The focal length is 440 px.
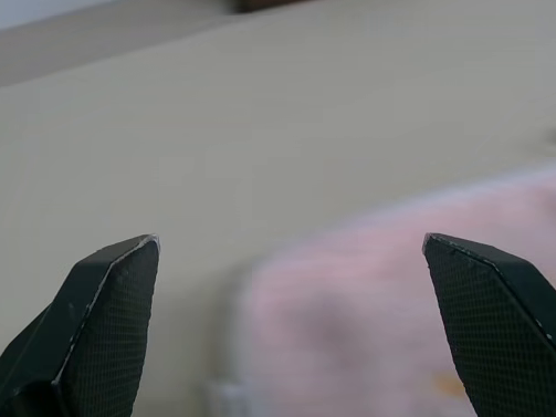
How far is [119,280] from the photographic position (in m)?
0.076

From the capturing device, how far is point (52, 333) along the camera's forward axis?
0.060 meters

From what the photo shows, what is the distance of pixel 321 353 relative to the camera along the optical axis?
0.520 feet

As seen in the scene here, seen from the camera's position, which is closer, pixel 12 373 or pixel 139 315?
pixel 12 373

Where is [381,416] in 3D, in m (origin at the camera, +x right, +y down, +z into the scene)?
(0.033, 0.067, 0.141)

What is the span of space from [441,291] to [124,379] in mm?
68

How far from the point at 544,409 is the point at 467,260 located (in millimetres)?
29

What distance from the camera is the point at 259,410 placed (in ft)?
0.482

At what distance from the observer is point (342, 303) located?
0.172m

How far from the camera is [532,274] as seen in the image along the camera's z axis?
0.076 meters

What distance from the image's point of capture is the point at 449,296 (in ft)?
0.307

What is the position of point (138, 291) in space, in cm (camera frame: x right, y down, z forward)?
(-2.8, 1.7, 8.6)

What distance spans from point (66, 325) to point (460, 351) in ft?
0.243

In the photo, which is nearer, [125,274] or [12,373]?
[12,373]

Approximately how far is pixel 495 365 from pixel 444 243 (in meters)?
0.027

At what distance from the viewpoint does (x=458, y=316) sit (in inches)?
3.56

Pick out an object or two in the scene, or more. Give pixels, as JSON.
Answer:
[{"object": "towel", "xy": [397, 322]}]
